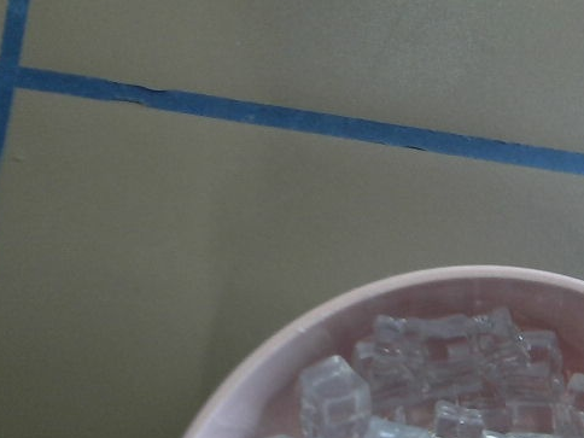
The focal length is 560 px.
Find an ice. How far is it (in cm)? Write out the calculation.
Location: (334, 392)
Edges: (301, 401), (370, 399)
Apparent size = √((370 - 301)² + (401 - 399)²) = 69 px
True size ≈ 2.7 cm
Depth = focal length × true size / apparent size = 560 × 2.7 / 69 = 21.9 cm
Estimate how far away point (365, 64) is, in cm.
26.2
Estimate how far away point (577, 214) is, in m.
0.262
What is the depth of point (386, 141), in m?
0.261
